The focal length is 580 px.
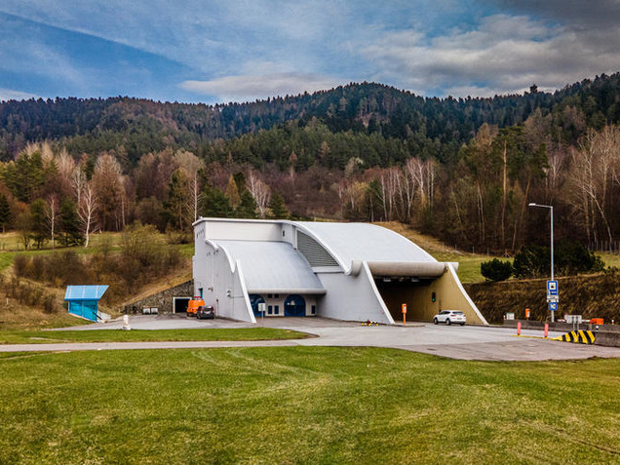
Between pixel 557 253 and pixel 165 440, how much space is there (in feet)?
143

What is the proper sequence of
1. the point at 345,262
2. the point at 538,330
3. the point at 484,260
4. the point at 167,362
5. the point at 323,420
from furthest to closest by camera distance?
the point at 484,260 > the point at 345,262 > the point at 538,330 > the point at 167,362 > the point at 323,420

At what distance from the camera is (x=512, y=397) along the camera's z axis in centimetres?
1168

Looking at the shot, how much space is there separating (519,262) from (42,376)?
1677 inches

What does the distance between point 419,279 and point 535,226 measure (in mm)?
36525

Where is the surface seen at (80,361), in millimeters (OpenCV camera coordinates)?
(-6537, 3668, 16843)

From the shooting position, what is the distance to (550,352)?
2205cm

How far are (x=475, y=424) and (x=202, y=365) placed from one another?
9068mm

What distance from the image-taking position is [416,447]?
859cm

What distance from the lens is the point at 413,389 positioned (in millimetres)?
12684

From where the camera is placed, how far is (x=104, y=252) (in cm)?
7494

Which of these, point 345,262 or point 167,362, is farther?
point 345,262

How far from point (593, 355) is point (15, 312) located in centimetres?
3391

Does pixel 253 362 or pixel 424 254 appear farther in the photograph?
pixel 424 254

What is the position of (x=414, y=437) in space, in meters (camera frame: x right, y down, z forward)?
(1.64, 3.20, 9.10)

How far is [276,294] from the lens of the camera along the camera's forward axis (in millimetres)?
52352

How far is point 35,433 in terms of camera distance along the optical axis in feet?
30.2

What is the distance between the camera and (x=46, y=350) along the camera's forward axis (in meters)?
20.2

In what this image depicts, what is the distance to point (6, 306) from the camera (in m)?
38.8

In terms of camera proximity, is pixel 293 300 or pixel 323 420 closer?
pixel 323 420

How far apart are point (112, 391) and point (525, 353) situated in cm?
1562

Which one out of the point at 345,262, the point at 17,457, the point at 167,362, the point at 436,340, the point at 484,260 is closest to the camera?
the point at 17,457

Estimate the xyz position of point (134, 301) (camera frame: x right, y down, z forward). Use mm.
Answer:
(-19906, 7844, 66762)
